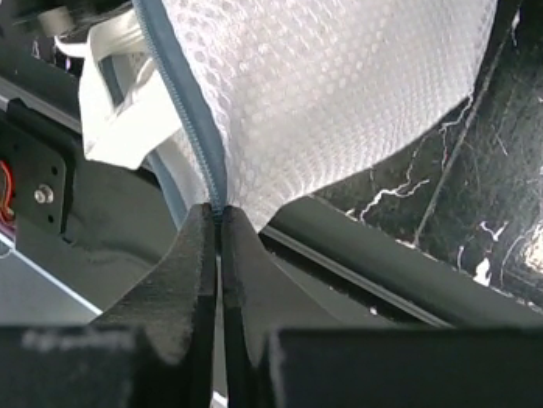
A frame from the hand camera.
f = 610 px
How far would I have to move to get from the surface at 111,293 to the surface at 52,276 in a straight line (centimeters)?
6.2 cm.
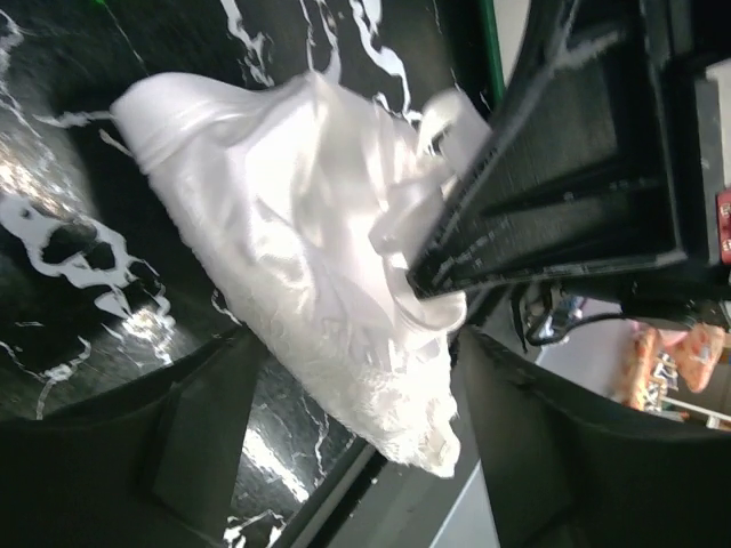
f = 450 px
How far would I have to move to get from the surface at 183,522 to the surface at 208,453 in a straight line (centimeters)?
1.6 cm.
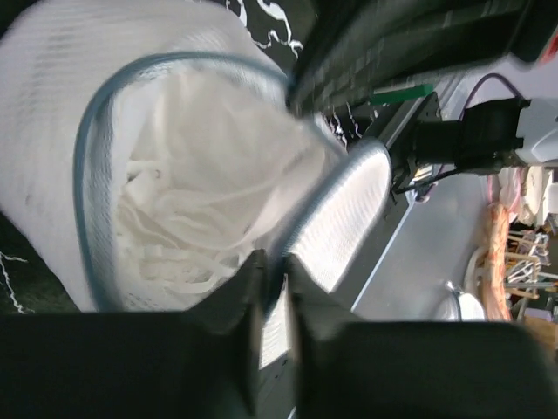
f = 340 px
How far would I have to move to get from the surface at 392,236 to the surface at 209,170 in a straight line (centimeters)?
37.1 cm.
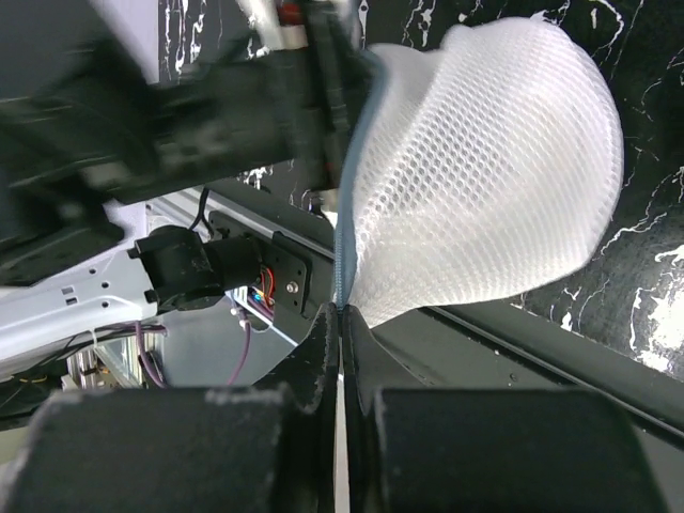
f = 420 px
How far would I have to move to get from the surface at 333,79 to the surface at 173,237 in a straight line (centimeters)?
31.4 cm.
